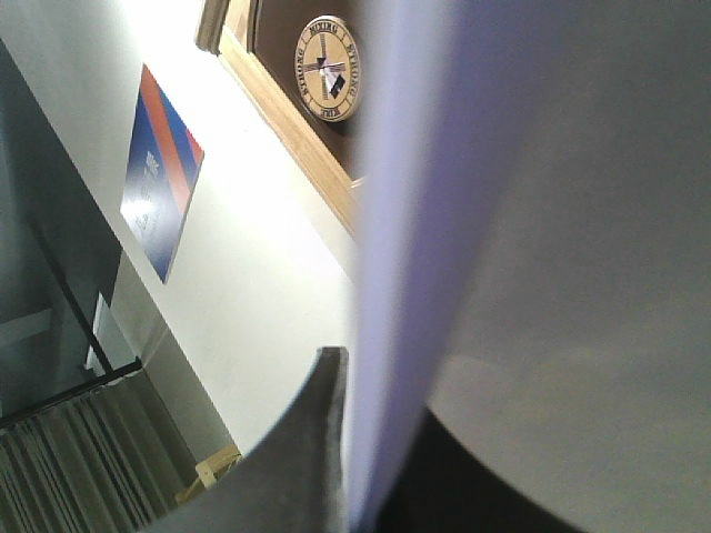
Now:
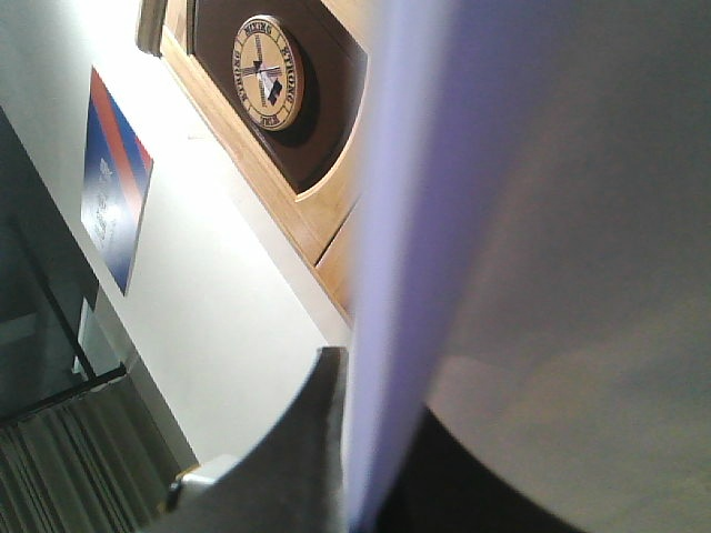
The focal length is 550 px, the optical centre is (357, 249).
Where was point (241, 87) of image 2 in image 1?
[303, 82]
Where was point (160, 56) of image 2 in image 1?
[218, 54]
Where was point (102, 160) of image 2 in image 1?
[149, 153]
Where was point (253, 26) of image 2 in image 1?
[319, 25]
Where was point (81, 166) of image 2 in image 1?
[125, 160]
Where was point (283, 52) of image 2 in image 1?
[348, 50]
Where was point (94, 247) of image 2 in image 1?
[134, 237]
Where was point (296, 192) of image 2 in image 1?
[351, 179]
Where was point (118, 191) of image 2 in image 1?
[164, 183]
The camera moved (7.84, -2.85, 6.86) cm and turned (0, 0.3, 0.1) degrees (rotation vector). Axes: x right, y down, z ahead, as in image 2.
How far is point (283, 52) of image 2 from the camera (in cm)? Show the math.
In image 1: (348, 50)
Lens distortion: small
Corrected for the turn = (348, 50) rotated by (0, -0.3, -0.1) degrees = (345, 50)
Disparity in x = 345 - 283 = 62 px
Pixels from centre = 345 - 357 = -12 px
Depth = (focal length * move right - pixels from centre * move ahead) / disparity = (550 * 7.84 - (-12) * 6.86) / 62 = (4312 - (-82.32)) / 62 = 4394.32 / 62 = 70.9 cm
